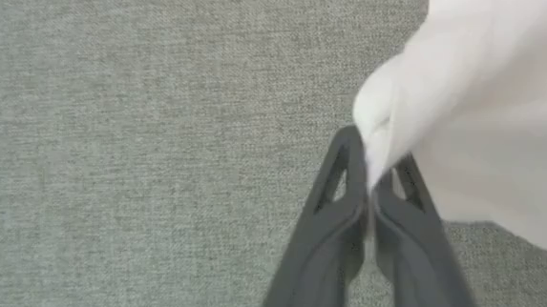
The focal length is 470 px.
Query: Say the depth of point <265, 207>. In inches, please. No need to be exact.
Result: 6 inches.
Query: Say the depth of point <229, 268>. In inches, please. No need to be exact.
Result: 6 inches.
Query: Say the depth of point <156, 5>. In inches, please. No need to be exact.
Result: 7 inches.
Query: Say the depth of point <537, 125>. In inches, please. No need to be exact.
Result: 5 inches.
